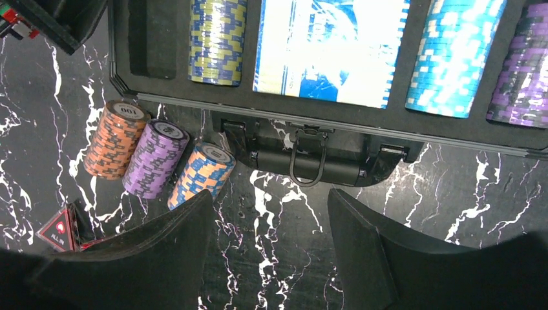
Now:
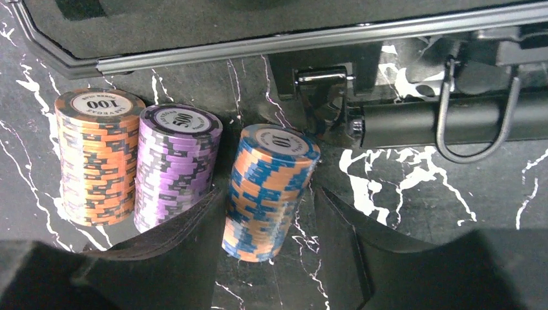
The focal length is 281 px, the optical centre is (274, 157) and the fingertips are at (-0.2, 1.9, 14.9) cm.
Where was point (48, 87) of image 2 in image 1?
[98, 93]
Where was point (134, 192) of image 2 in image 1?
[128, 163]
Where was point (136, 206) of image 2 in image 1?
[127, 171]
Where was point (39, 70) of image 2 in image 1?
[98, 84]
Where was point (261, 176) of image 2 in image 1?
[198, 167]
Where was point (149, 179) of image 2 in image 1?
[141, 155]
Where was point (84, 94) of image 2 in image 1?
[120, 103]
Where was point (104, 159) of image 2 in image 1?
[120, 139]
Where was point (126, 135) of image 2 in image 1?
[136, 130]
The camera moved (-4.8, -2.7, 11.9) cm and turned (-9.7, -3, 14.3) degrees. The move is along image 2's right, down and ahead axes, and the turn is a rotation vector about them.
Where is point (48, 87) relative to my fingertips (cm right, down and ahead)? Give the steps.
In image 1: (98, 93)
Lens distortion: small
Without the rotation = (98, 93) rotated by (9.7, 3, -14.3) degrees = (95, 89)
Parallax in x = 95 - 48 = 47 px
Pixels from centre = 95 - 274 = -179 px
Depth = (focal length * move right - pixels from centre * move ahead) / parallax = (281 * (-4.8) - (-179) * 11.9) / 47 = (-1348.8 - (-2130.1)) / 47 = 781.3 / 47 = 16.6 cm
Right of the camera: about -13.6 cm
Down from the camera: about -4.2 cm
Offset = (right, down, depth) - fingertips = (-13.6, -4.2, 16.6) - (-0.2, 1.9, 14.9) = (-13.4, -6.1, 1.7) cm
Between the fingers? no
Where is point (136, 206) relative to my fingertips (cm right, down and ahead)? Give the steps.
In image 1: (127, 171)
Lens distortion: small
Without the rotation = (127, 171) rotated by (9.7, 3, -14.3) degrees = (148, 157)
Parallax in y = 157 - 206 = -49 px
Pixels from centre = 157 - 157 = 0 px
Depth = (focal length * move down - pixels from centre * move ahead) / parallax = (281 * (-2.7) - 0 * 11.9) / (-49) = (-758.7 - 0) / (-49) = -758.7 / (-49) = 15.5 cm
Right of the camera = (x - centre x) * depth / focal length = (136 - 274) * 15.5 / 281 = -7.6 cm
Down from the camera = (y - centre y) * depth / focal length = (206 - 157) * 15.5 / 281 = 2.7 cm
Offset = (right, down, depth) - fingertips = (-7.6, 2.7, 15.5) - (-0.2, 1.9, 14.9) = (-7.4, 0.8, 0.6) cm
Between the fingers? no
